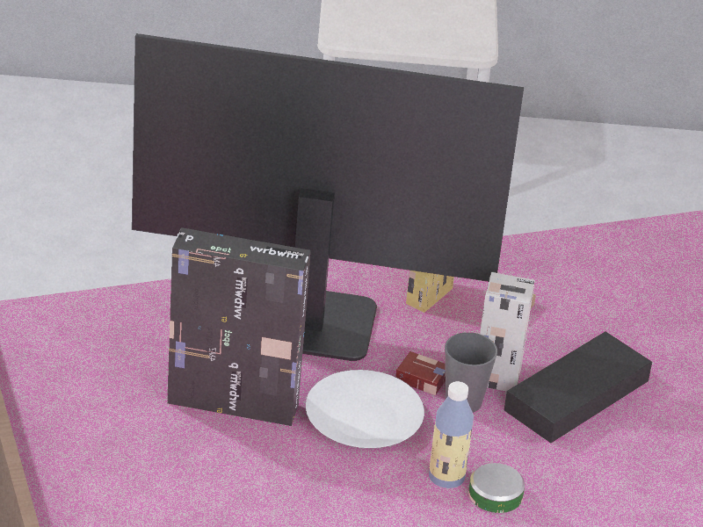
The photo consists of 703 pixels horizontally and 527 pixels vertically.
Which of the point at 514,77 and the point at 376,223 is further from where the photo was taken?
the point at 514,77

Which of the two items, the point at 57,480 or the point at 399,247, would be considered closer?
the point at 57,480

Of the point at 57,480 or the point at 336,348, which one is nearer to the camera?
the point at 57,480

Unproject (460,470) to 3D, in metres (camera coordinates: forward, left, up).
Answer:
(3.499, -0.170, -0.322)

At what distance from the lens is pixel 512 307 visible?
3606 mm

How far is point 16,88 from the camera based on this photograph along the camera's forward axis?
6.028 metres

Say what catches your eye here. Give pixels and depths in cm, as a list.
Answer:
- can (496, 487): 347.1 cm

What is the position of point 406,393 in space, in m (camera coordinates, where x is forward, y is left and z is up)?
(3.661, -0.089, -0.211)

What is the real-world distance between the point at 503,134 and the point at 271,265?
0.430 meters

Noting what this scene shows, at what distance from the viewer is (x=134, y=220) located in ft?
12.244

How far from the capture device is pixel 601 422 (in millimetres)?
3665

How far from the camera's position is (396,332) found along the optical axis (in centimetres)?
381.3

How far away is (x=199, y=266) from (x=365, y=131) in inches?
13.89

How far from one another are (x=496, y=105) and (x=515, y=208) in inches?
89.26

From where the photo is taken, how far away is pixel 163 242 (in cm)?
553.1

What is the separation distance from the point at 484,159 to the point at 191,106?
474mm

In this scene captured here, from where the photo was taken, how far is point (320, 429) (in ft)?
11.704

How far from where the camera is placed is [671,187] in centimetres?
588.4
